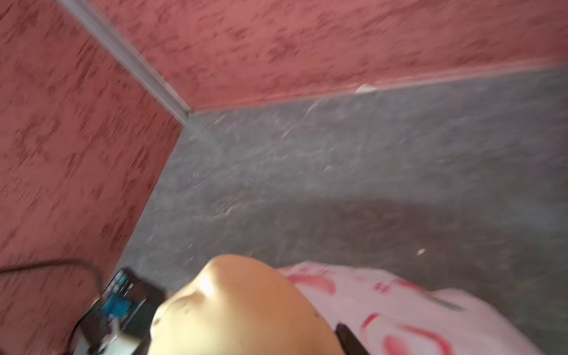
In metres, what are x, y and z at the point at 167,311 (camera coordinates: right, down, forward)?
(-0.035, 0.038, 0.073)

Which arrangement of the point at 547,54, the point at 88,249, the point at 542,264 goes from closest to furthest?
the point at 542,264 → the point at 547,54 → the point at 88,249

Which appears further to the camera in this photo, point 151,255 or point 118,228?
point 118,228

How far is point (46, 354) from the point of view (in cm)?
53.8

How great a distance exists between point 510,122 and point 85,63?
2.773 feet

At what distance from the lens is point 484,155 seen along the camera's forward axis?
1.344ft

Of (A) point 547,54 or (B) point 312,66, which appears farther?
(B) point 312,66

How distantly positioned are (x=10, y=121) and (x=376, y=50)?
74.0 cm

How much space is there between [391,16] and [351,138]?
18.3 centimetres

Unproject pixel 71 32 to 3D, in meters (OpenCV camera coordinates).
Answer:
(-0.507, -0.324, 0.573)

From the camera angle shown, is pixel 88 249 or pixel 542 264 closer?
pixel 542 264

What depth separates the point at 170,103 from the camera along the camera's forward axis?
80.5 centimetres

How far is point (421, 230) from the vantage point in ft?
1.288

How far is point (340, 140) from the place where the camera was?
0.523 meters

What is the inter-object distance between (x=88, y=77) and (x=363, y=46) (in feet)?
2.090

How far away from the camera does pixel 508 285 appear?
33.0cm

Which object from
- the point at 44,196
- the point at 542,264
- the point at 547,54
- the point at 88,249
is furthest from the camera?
the point at 88,249

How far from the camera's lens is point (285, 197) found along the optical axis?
512 mm

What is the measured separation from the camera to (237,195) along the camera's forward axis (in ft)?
1.859

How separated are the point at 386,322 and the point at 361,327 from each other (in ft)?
0.056

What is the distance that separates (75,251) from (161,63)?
52.1 cm

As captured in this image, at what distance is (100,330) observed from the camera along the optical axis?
49.9 cm

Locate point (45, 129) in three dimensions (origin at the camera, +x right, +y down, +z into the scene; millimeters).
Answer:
(-546, -104, 530)
